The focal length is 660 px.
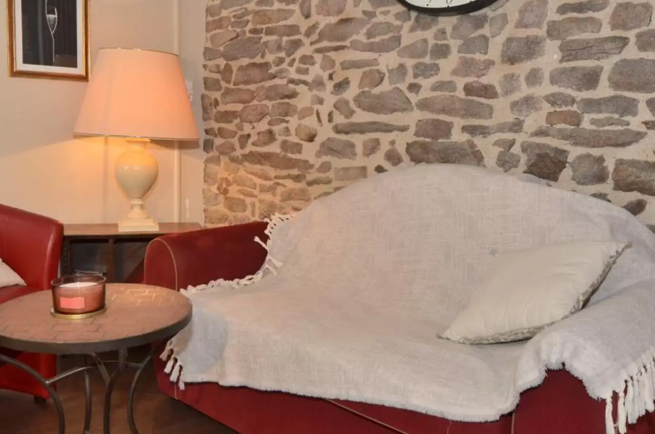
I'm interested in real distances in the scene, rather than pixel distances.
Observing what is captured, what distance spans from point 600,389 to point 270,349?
1.01m

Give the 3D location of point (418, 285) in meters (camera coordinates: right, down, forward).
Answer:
(0.33, 0.25, 2.45)

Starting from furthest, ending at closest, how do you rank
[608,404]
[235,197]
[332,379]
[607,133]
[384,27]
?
1. [235,197]
2. [384,27]
3. [607,133]
4. [332,379]
5. [608,404]

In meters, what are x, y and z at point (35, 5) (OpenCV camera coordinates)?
(-1.43, -1.04, 3.20)

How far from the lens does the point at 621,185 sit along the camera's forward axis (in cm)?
238

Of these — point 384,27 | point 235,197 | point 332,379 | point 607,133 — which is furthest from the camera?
point 235,197

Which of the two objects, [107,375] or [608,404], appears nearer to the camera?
[608,404]

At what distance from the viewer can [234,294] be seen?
99.4 inches

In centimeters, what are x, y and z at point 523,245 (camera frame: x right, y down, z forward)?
(67, 10, 230)

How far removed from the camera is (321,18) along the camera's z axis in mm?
3280

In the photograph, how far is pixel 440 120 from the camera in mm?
2860

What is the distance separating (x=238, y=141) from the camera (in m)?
3.74

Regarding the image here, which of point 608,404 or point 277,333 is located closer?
point 608,404

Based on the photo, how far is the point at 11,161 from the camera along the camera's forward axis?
323 centimetres

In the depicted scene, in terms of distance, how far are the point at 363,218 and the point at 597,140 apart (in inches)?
36.4

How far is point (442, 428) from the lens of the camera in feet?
5.64

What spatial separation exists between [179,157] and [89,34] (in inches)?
32.7

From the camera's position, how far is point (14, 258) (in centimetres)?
263

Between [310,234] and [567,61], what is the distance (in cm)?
121

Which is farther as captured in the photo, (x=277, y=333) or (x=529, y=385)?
(x=277, y=333)

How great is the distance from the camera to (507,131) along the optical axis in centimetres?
265

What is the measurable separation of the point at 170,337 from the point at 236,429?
0.68m

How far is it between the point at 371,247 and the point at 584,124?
918 millimetres
